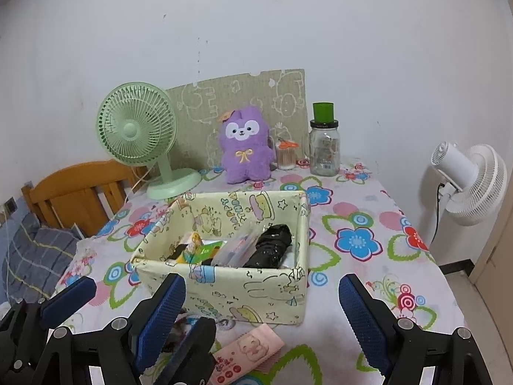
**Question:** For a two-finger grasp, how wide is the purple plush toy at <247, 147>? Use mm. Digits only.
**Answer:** 130

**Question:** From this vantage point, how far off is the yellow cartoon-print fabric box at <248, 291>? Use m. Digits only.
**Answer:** 0.214

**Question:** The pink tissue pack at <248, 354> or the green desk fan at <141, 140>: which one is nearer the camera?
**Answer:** pink tissue pack

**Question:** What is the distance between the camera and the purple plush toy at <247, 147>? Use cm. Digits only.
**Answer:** 56.9

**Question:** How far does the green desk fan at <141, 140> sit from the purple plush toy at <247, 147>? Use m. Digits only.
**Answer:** 0.268

